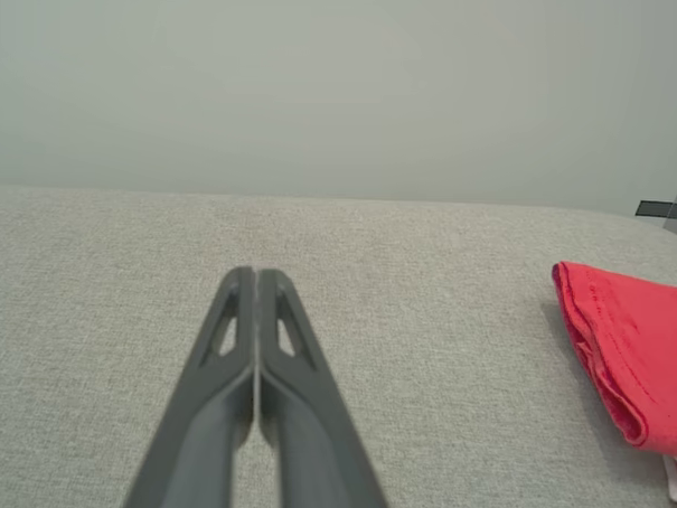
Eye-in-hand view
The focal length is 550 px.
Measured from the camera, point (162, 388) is 28 cm away.
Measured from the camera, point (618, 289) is 36 cm away.
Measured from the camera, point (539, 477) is 27 cm away.
